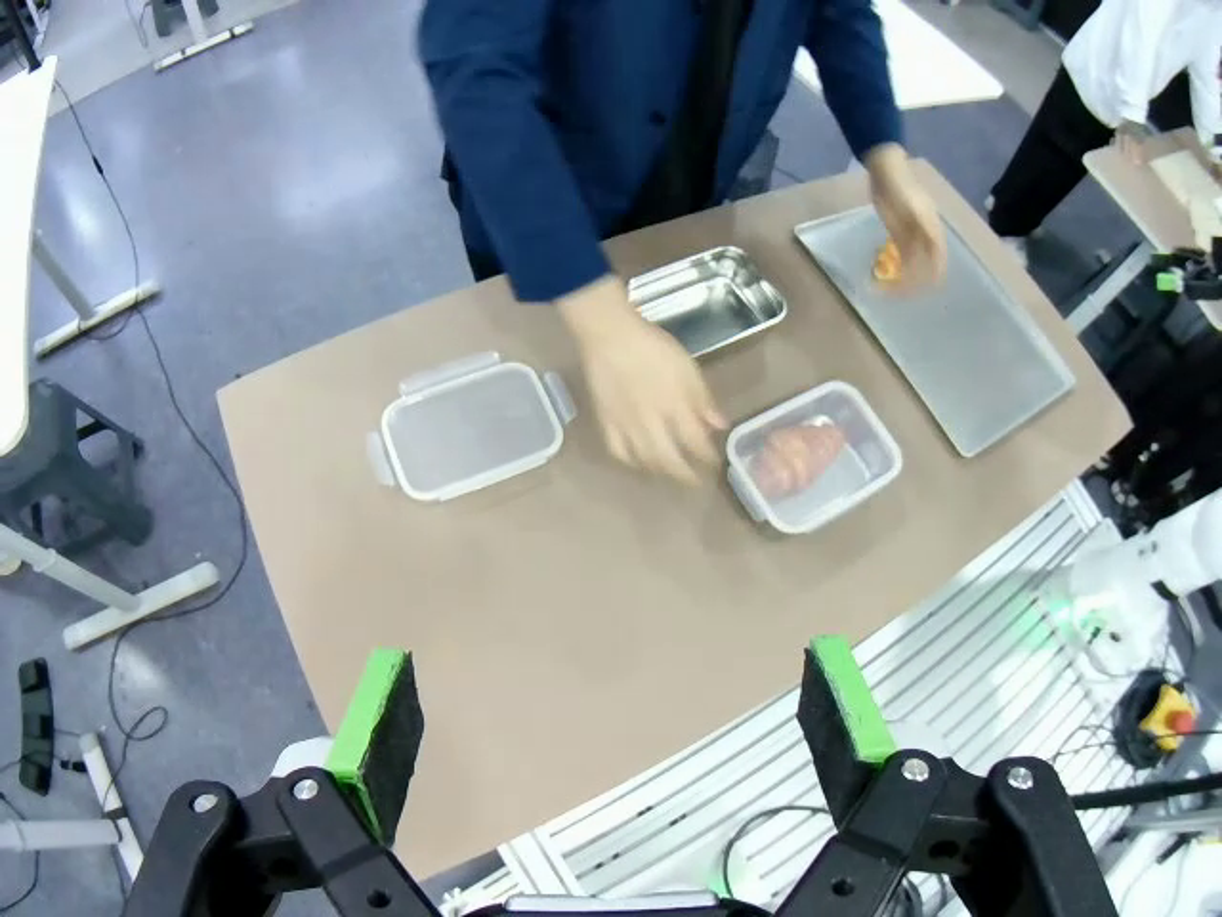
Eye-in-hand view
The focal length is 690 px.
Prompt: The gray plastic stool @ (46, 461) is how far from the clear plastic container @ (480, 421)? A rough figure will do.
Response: 114 cm

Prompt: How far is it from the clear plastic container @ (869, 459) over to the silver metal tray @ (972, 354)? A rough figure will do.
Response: 29 cm

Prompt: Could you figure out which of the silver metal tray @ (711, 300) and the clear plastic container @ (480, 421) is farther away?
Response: The silver metal tray

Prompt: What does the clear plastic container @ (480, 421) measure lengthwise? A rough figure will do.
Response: 23 cm

